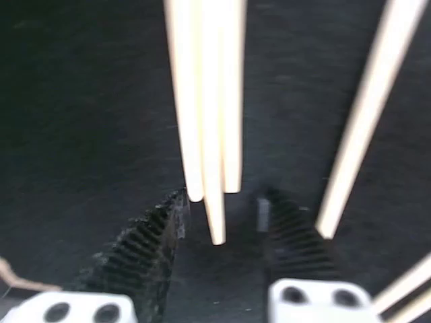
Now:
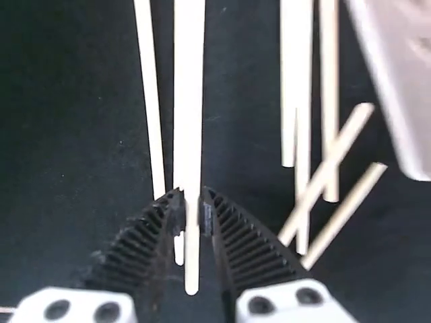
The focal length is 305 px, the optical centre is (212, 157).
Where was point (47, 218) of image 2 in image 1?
[141, 181]
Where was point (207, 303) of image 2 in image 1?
hidden
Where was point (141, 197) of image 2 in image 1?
[277, 170]
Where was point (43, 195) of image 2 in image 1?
[142, 149]
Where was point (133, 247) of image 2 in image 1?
on the gripper
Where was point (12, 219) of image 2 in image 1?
[92, 176]
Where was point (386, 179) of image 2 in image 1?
out of view
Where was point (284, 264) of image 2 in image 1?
on the gripper
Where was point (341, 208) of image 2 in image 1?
out of view
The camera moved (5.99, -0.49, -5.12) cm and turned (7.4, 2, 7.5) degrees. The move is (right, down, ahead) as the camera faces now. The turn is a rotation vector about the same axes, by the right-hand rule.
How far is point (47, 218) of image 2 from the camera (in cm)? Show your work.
Same point in image 1: (141, 181)
Lens distortion: small
Without the rotation = (141, 181) rotated by (-7.4, -2, -7.5) degrees = (135, 232)
Parallax in x = 135 − 47 = 88 px
Pixels from centre = 135 − 212 = -77 px
Depth = (focal length × move right − pixels from centre × move ahead) ÷ parallax = (305 × 5.99 − (-77) × (-5.12)) ÷ 88 = (1826.95 − 394.24) ÷ 88 = 1432.71 ÷ 88 = 16.3 cm
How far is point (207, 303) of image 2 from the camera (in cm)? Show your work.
Same point in image 1: hidden, so can't triangulate
Depth ≈ 19.4 cm
